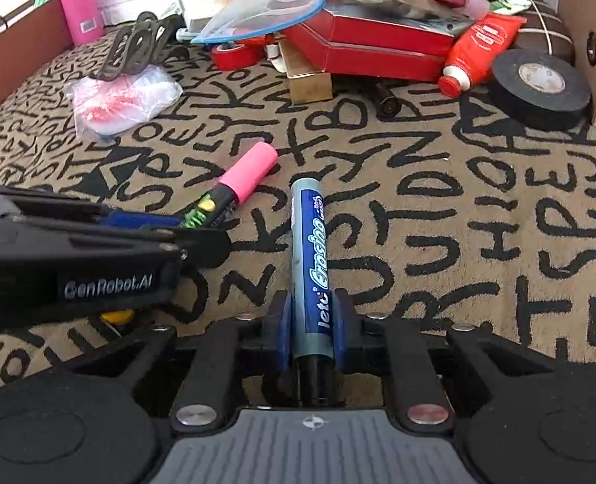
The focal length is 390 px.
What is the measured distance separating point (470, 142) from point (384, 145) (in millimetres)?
55

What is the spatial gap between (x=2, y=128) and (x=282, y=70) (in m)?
0.381

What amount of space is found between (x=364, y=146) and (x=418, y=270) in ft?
0.321

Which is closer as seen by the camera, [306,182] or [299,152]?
[306,182]

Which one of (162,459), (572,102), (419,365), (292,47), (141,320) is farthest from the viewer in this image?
(292,47)

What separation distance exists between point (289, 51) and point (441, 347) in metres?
0.273

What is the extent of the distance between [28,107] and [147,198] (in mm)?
351

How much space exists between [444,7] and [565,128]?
0.141 metres

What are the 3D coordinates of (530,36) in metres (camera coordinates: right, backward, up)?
(0.190, -0.249, 0.165)

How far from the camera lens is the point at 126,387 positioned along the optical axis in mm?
64

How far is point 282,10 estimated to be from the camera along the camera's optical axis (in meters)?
0.221

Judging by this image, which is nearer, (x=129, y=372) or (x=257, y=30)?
(x=129, y=372)

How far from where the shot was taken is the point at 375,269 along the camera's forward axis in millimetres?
177

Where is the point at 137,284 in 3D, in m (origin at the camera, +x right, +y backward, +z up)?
(-0.051, -0.119, -0.014)

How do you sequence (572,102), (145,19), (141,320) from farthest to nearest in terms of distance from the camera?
1. (145,19)
2. (572,102)
3. (141,320)

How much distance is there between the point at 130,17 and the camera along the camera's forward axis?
1.945ft

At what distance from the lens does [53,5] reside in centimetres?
51.0

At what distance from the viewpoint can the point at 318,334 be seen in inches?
4.83

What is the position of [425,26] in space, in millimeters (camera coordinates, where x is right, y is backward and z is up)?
(94, -248, 157)

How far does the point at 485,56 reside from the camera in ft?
0.821

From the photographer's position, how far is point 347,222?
19.9 cm

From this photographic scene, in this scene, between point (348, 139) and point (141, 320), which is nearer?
point (141, 320)

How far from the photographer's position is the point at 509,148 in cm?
21.2
